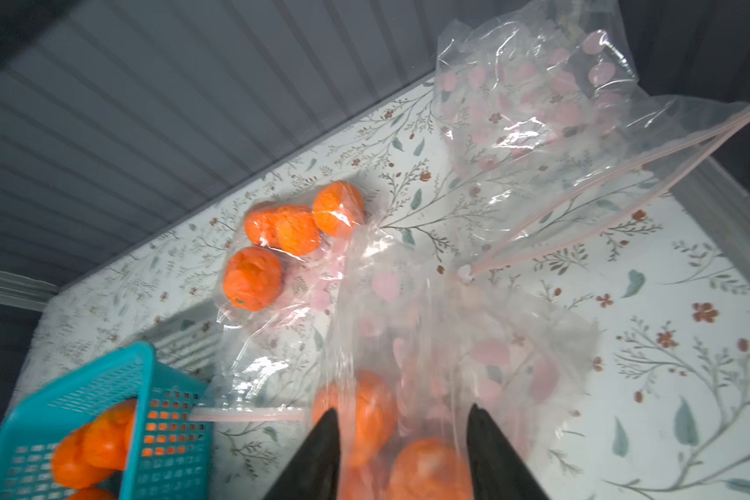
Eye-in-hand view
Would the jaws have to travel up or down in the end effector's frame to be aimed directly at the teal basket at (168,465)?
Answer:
The gripper should go down.
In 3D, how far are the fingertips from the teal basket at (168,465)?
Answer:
I'd put it at 35.9 centimetres.
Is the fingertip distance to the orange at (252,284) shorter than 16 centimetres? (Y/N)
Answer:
N.
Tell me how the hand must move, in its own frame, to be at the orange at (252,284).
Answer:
It's 19.8 centimetres to the left, 10.5 centimetres down and 25.4 centimetres forward.
